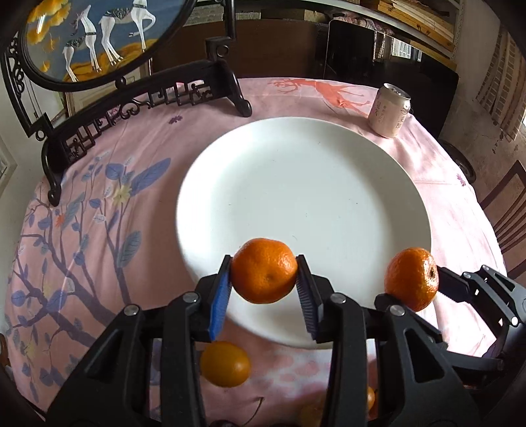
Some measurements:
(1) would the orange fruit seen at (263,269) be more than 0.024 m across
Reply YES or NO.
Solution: YES.
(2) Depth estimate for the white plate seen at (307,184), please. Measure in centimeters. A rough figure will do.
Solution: Around 22 cm.
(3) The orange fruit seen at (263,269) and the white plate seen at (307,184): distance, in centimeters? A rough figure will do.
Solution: They're about 14 cm apart.
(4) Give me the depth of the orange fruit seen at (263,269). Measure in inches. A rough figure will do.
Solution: About 4 in.
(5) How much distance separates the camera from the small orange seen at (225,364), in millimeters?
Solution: It's about 100 mm away.
